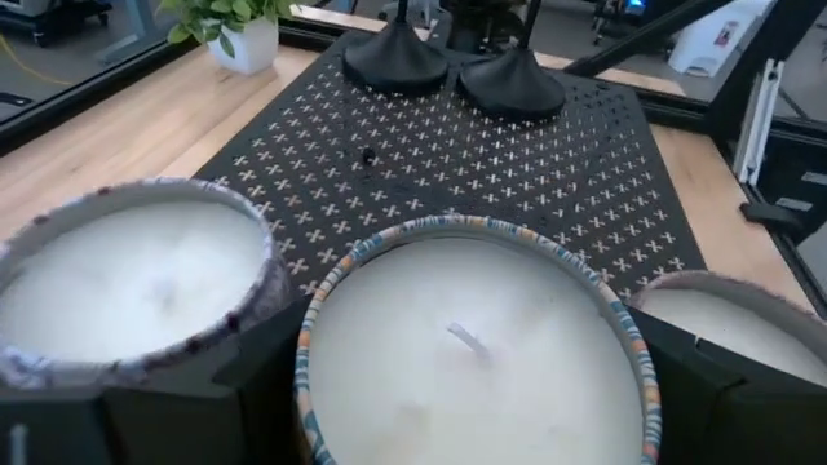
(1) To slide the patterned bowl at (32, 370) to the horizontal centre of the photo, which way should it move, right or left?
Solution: right
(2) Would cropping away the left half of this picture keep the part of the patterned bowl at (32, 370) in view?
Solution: no
